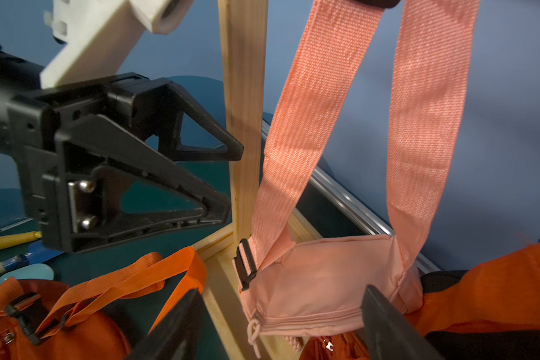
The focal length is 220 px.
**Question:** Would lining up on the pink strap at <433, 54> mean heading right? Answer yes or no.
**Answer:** Yes

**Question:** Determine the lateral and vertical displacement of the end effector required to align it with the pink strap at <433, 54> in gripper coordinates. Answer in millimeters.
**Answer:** 82 to the right; 91 up

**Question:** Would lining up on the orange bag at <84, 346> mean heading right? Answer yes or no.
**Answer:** No

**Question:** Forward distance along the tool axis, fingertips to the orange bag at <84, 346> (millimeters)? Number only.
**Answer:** 114

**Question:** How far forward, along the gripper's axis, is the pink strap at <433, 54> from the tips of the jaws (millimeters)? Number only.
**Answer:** 76

